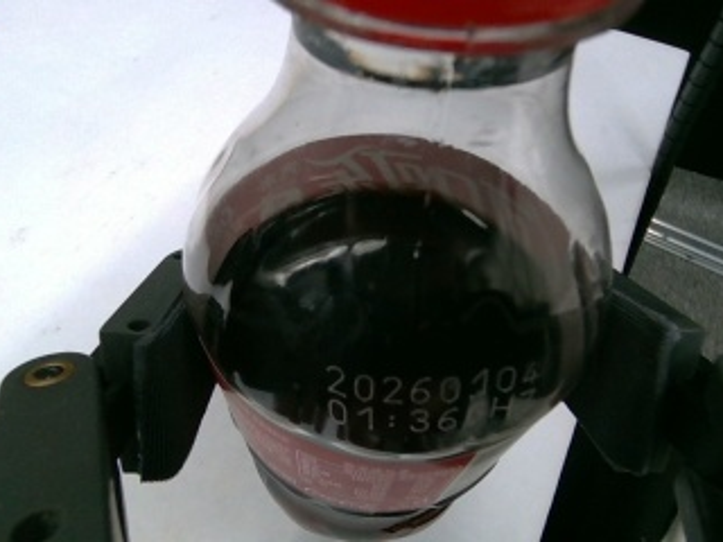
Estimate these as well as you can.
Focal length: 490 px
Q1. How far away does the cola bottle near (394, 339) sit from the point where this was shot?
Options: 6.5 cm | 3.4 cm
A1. 6.5 cm

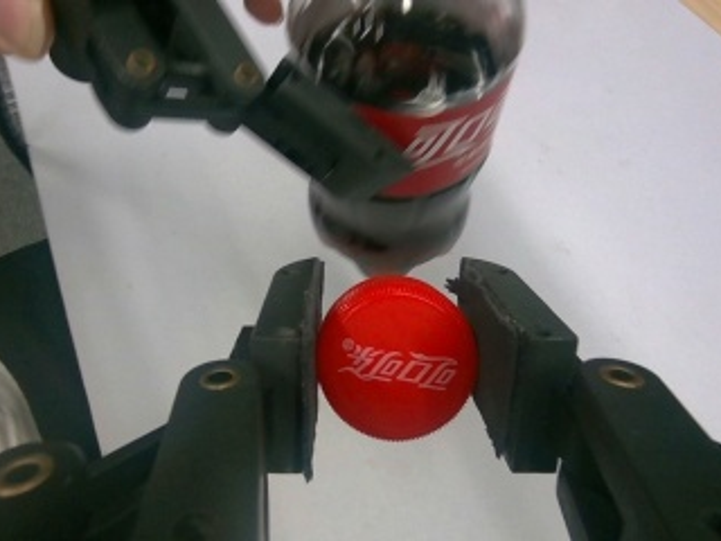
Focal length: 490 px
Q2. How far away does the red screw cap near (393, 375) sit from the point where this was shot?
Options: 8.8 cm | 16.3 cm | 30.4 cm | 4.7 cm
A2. 8.8 cm

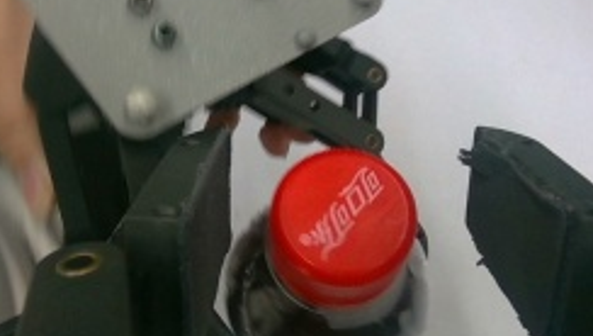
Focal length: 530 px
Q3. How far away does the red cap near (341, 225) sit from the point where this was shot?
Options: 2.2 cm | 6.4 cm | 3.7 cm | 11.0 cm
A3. 11.0 cm

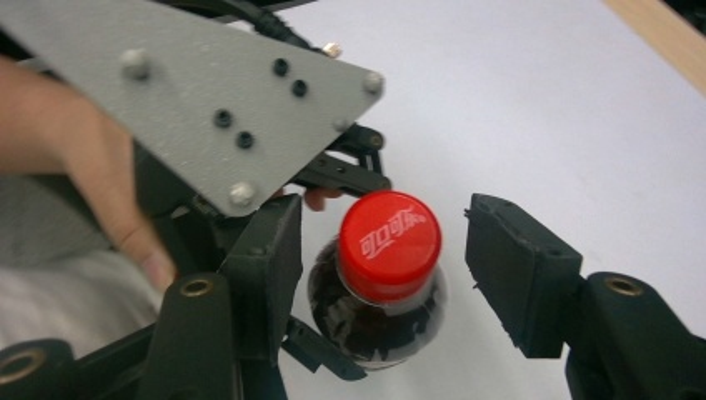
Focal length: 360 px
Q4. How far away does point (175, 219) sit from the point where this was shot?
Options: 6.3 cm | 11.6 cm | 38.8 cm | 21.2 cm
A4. 11.6 cm

